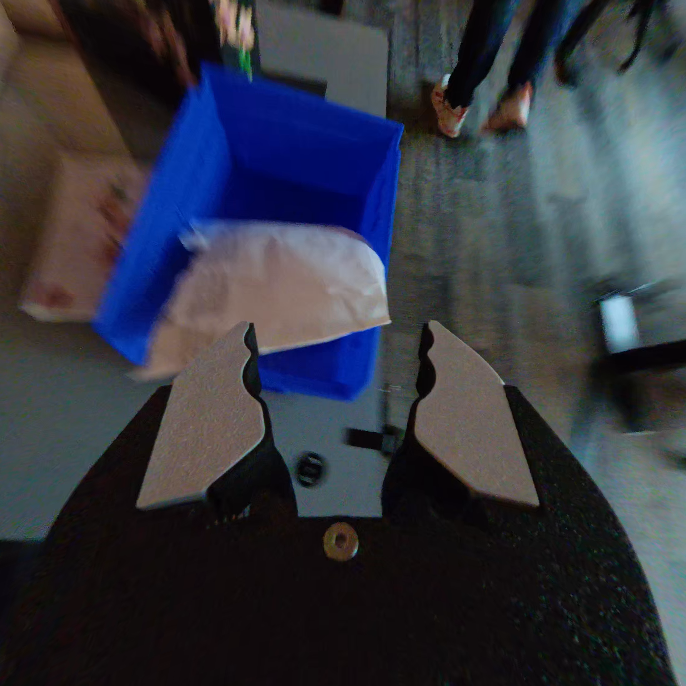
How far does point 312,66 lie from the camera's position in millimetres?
448

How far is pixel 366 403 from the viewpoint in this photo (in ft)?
1.10

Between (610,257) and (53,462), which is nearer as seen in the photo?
(53,462)

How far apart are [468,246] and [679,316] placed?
1.01 metres

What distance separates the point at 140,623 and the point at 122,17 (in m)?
0.51

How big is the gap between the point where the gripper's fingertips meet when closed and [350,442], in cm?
21.6

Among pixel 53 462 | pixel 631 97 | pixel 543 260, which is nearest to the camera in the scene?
pixel 53 462

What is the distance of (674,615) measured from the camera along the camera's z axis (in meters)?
0.96

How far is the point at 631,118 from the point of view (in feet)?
5.18

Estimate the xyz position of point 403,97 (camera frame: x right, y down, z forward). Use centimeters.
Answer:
(29.1, -117.7, 138.1)

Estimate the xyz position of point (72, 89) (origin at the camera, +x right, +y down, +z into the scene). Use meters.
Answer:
(-0.351, -0.328, 0.373)

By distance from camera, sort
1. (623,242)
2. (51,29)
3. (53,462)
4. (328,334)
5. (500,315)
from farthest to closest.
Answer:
(623,242)
(500,315)
(51,29)
(53,462)
(328,334)

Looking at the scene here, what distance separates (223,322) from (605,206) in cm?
191.3

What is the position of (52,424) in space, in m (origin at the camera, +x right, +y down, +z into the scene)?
(-0.287, 0.080, 0.284)

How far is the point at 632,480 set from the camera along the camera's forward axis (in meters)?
1.07

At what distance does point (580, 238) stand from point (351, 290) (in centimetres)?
162.9

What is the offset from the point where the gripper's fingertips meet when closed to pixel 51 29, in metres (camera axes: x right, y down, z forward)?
(-0.392, -0.412, 0.245)

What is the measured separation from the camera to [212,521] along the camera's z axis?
0.06 m

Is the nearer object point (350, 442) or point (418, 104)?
point (350, 442)

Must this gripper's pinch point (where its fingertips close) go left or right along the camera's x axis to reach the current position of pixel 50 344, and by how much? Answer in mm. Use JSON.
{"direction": "left", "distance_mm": 304}

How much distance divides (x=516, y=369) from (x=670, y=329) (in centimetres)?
79.8

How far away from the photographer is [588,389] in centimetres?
113.8

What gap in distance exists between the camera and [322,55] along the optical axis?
458mm

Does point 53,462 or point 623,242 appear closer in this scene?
point 53,462

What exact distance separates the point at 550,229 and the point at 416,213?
638 millimetres

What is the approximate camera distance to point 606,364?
1.18m

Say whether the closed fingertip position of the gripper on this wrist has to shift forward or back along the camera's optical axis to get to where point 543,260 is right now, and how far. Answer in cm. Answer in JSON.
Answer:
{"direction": "forward", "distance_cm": 112.1}
